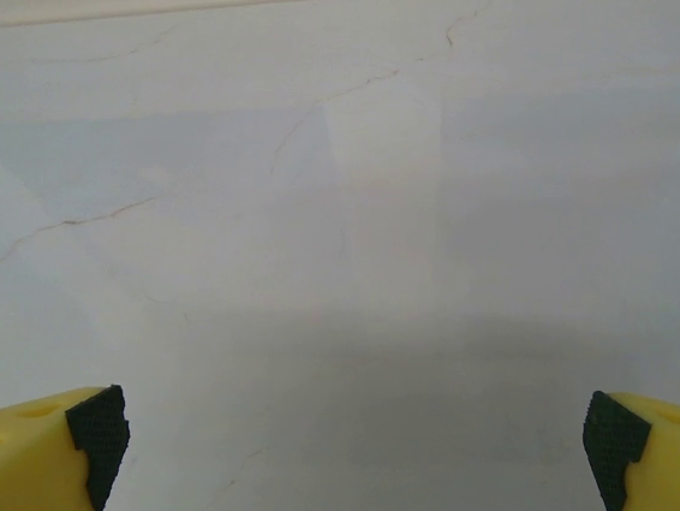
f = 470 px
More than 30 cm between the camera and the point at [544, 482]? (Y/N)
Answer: N
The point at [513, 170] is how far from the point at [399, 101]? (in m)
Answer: 0.083 m
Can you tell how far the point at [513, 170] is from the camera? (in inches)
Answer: 9.0 in
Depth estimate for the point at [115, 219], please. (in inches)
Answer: 9.5 in
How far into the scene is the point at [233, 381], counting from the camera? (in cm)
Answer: 17.9 cm
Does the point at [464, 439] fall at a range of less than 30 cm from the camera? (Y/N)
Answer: Y
